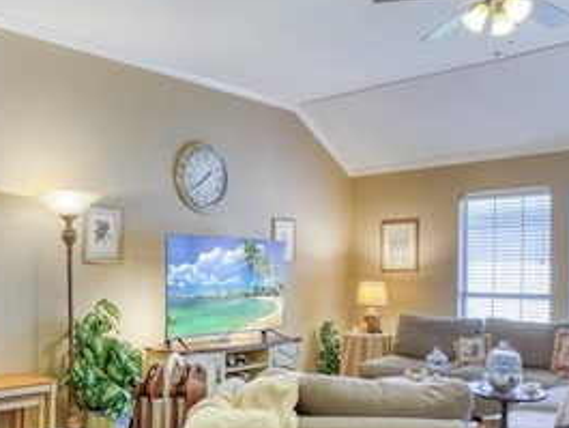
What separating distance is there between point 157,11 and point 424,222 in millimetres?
3956

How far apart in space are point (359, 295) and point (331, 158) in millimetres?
1657

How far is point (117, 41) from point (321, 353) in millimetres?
3918

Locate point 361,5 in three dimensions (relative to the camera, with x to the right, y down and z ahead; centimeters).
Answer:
(49, -135, 441)

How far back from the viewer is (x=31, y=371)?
4.48 metres

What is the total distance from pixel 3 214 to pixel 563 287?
16.6ft

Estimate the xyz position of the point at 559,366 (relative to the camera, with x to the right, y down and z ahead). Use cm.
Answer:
(231, 131, 546)

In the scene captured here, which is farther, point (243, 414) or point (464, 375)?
point (464, 375)

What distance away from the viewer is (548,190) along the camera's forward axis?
253 inches

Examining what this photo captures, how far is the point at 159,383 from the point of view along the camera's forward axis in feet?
8.68

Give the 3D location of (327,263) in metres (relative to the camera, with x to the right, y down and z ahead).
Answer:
(0.48, 0.60, 7.43)

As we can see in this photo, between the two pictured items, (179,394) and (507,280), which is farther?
(507,280)

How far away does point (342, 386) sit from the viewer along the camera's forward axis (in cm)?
254

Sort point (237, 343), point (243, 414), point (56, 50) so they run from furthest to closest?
point (237, 343), point (56, 50), point (243, 414)

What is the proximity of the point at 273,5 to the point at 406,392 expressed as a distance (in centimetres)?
287

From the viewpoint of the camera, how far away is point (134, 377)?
15.2 feet

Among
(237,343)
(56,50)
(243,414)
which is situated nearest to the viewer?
(243,414)

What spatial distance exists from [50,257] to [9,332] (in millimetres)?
632

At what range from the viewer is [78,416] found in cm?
451

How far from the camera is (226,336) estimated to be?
584cm

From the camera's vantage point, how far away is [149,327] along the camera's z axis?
210 inches

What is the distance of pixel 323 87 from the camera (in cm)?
638
